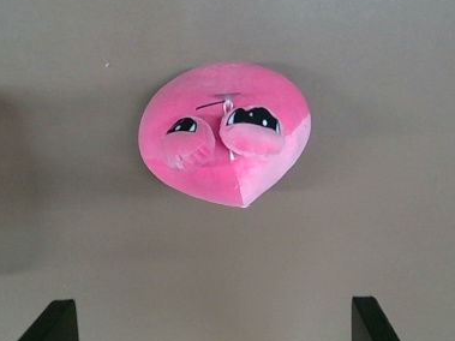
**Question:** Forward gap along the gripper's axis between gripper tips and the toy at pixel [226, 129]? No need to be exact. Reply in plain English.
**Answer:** 252mm in the pointing direction.

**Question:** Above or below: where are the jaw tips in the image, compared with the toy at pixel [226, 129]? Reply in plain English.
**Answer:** In the image, the jaw tips are below the toy at pixel [226, 129].

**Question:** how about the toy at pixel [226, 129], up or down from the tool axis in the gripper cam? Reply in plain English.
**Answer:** Camera frame says up.

